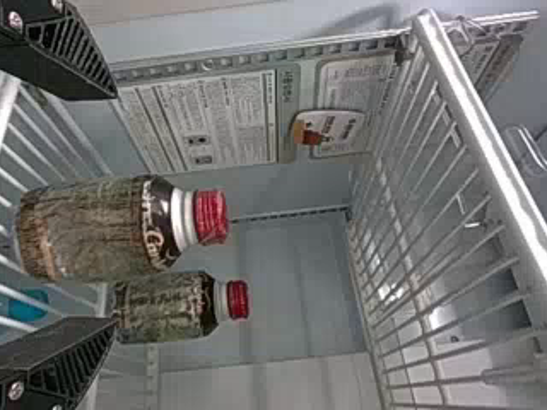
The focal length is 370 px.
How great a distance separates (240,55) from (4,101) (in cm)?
16.4

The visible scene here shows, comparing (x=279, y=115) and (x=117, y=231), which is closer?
(x=117, y=231)

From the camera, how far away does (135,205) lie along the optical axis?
0.216m

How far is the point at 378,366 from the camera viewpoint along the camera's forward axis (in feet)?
1.451

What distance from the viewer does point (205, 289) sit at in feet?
1.131

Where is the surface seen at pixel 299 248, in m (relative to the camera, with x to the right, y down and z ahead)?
(0.037, 0.063, 0.540)

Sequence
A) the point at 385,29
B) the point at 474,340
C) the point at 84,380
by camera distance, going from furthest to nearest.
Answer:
the point at 474,340 → the point at 385,29 → the point at 84,380

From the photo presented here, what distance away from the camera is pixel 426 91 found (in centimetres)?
25.5

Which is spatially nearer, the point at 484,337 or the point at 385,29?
the point at 385,29

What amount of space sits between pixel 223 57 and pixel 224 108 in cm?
5.8

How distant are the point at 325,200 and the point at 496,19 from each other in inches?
10.92

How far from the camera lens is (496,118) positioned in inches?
15.37

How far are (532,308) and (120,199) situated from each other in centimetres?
49.1

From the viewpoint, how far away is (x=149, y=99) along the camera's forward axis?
0.311 m

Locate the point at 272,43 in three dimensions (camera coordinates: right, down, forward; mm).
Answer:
(-1, -122, 278)

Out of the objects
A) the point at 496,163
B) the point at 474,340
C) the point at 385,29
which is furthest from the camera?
the point at 474,340

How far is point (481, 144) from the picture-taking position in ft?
0.642

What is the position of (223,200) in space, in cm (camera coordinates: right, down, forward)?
(-3.3, -0.3, 23.8)

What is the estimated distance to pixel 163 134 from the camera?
0.351 m

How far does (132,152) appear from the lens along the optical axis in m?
0.369

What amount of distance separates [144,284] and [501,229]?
0.290 m

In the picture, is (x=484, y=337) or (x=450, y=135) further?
(x=484, y=337)

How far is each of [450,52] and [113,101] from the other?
0.835 ft
